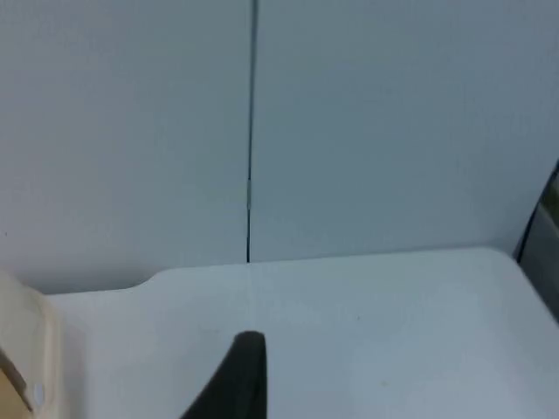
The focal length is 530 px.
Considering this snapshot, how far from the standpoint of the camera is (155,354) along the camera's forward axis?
62.2cm

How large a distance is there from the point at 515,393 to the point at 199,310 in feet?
1.249

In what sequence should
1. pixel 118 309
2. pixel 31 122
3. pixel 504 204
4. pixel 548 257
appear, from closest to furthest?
1. pixel 31 122
2. pixel 118 309
3. pixel 504 204
4. pixel 548 257

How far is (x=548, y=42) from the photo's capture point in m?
0.578

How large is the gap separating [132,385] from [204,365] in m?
0.081

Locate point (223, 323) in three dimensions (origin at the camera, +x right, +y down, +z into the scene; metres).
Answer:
(-0.069, 0.123, 0.661)

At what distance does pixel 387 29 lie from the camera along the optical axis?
53.6 centimetres

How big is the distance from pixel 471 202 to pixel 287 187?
264 mm

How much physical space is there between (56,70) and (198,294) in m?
0.320

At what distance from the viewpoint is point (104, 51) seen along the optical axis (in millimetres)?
507

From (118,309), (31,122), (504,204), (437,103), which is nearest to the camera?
(31,122)

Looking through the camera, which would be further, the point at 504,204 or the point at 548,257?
the point at 548,257

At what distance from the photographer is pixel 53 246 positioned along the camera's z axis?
2.190 ft

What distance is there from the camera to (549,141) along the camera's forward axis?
681mm

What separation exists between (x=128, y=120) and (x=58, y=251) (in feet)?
0.722

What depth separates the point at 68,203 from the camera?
0.626 meters

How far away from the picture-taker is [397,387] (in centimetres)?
59.9

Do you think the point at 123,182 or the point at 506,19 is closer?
the point at 506,19

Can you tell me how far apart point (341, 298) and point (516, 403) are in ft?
0.756

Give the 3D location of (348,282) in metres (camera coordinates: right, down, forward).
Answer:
(0.094, 0.078, 0.721)

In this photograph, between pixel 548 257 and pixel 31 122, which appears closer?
pixel 31 122

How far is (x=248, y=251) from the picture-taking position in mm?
730

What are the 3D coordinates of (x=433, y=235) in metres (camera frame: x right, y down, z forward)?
(0.223, 0.015, 0.770)
